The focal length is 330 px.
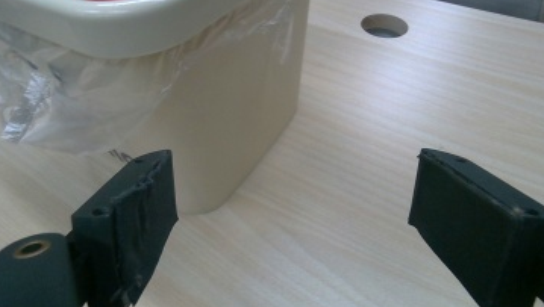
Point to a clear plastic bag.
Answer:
(56, 105)

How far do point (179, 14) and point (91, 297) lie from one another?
88 millimetres

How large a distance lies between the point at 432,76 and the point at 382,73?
45 millimetres

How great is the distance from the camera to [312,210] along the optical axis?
0.219 meters

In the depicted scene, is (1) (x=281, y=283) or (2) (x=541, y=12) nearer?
(1) (x=281, y=283)

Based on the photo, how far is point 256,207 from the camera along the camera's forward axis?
222mm

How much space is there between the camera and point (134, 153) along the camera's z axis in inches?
6.89

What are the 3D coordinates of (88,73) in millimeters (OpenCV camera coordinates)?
(-68, -30, 119)

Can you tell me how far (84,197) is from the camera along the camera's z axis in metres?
0.229

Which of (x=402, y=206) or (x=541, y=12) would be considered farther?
(x=541, y=12)

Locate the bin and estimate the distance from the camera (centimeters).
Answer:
(246, 91), 17.6 centimeters

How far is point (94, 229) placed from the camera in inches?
2.42

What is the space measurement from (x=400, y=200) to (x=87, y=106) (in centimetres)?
19.3

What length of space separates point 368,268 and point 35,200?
0.754 ft

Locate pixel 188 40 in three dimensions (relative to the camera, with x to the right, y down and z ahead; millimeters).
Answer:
(-31, -42, 120)

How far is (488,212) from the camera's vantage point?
0.229 feet

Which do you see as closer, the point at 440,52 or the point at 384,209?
the point at 384,209

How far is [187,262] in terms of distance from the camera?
7.86 inches

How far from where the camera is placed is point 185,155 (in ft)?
0.557
